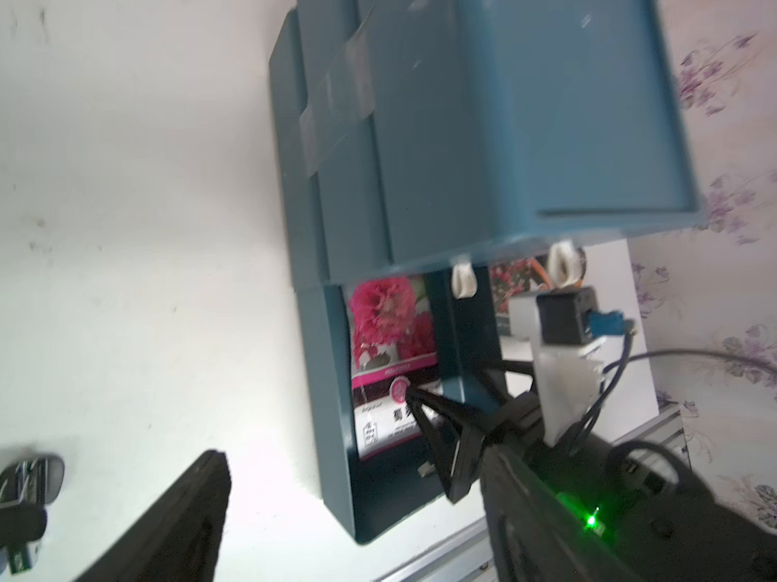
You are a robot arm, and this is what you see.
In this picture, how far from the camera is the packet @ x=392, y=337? 357 mm
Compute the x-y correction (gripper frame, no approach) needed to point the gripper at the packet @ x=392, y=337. Right by 34 mm, down by 134 mm
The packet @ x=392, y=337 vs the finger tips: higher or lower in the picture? Higher
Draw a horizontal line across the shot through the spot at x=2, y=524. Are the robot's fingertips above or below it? Above
